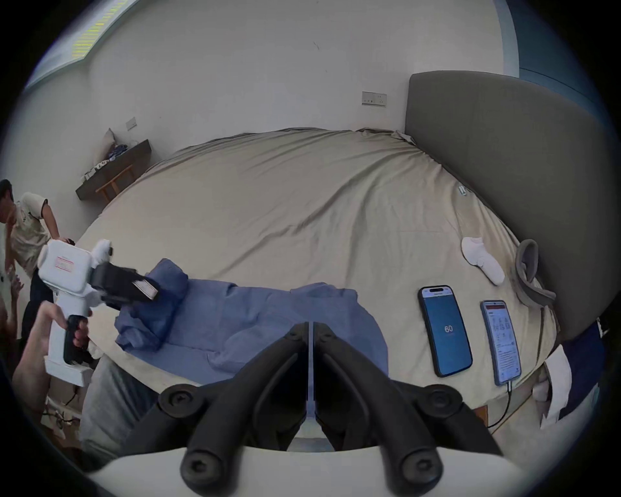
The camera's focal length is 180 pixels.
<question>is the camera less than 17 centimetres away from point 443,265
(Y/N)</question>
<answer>N.</answer>
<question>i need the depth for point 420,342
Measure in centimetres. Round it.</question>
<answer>21</answer>
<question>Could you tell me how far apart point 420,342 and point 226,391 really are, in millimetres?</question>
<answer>264</answer>
